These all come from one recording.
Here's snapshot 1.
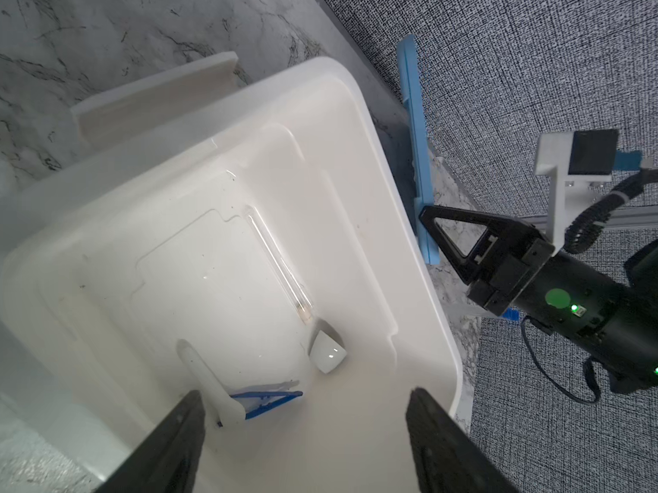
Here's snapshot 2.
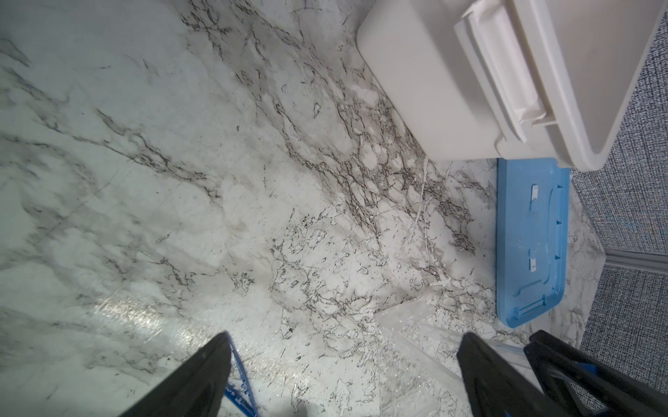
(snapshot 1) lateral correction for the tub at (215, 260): Left
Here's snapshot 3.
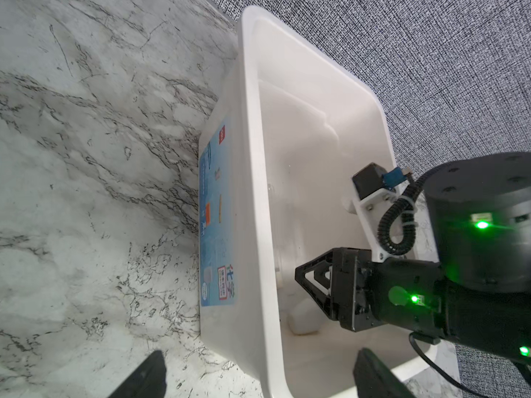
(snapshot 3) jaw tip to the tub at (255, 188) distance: 106 mm
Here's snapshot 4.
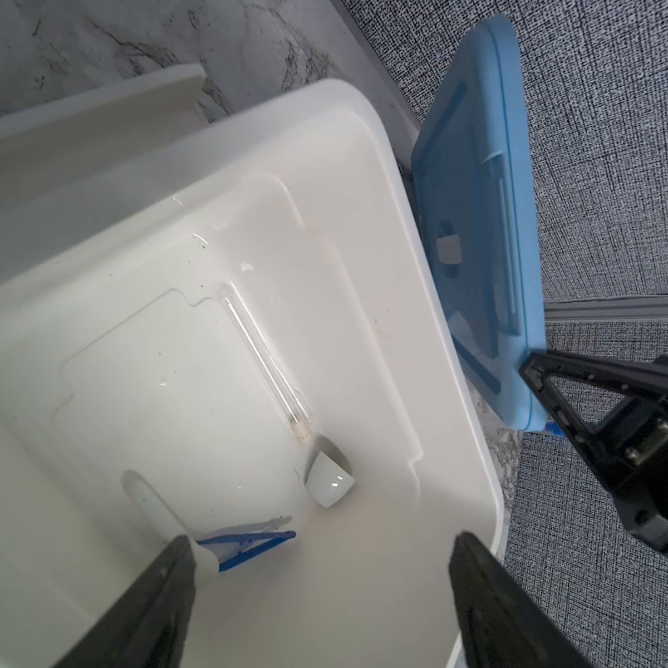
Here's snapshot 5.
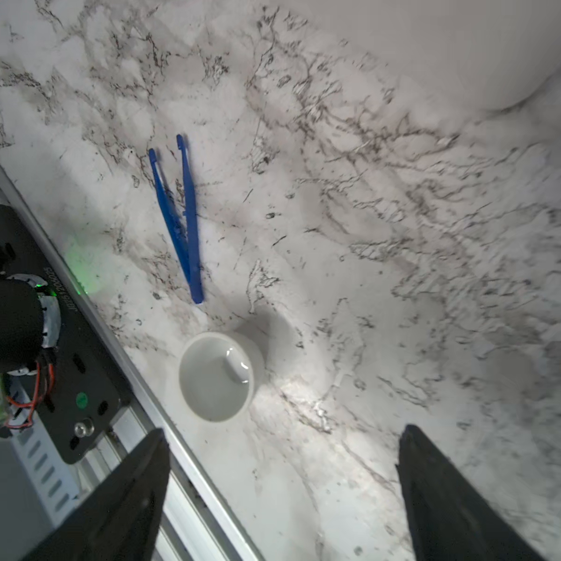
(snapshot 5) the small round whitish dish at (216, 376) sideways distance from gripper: Left 35 mm
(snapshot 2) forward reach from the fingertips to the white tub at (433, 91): 205 mm
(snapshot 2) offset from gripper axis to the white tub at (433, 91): Right 96 mm, up 86 mm
